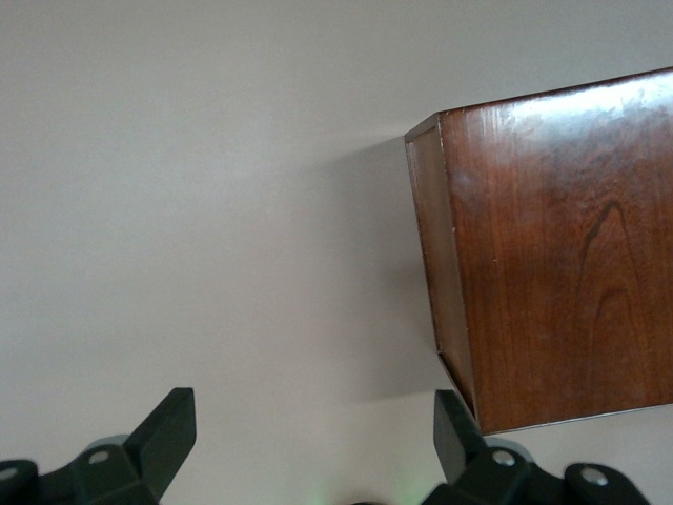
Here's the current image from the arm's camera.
Question: I'm wondering how far the box located at (x=557, y=264) is from the spot at (x=539, y=65).
A. 174 mm
B. 328 mm
Answer: B

Question: What is the distance between the camera and the spot at (x=51, y=208)?
A. 432 mm
B. 1227 mm
C. 866 mm
D. 612 mm
Answer: D

Question: Camera distance of the box located at (x=557, y=264)?
A. 202 mm
B. 578 mm
C. 287 mm
D. 407 mm
Answer: D

Question: Say whether the spot at (x=441, y=134) is located less than 910 mm from the camera that shot this.
A. No
B. Yes
Answer: B

Question: What's the depth of the spot at (x=421, y=154) in this frame?
A. 285 mm
B. 500 mm
Answer: B

Question: Given 1000 mm, is the spot at (x=106, y=277) nearer the camera than that?
A. Yes
B. No
Answer: A

Question: Estimate how far from the lens the spot at (x=135, y=40) is.
A. 568 mm
B. 377 mm
C. 856 mm
Answer: A

